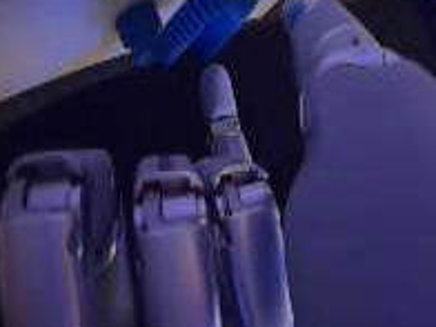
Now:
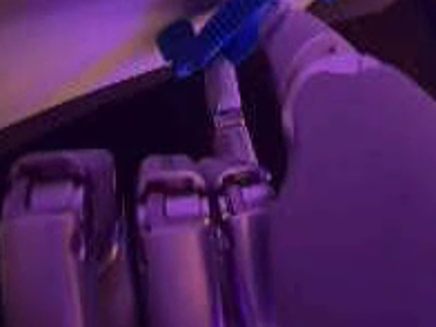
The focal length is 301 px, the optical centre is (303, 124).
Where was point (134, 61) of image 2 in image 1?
[93, 47]
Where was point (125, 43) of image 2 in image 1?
[85, 27]
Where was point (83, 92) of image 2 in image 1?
[37, 83]
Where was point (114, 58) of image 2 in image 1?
[67, 45]
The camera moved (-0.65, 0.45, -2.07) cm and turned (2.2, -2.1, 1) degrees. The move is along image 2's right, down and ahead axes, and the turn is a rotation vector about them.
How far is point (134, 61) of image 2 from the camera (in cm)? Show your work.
In image 1: (93, 47)
Lens distortion: too large to triangulate
Estimated depth ≈ 15.5 cm
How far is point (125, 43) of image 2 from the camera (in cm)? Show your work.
In image 1: (85, 27)
Lens distortion: too large to triangulate
Estimated depth ≈ 13.3 cm
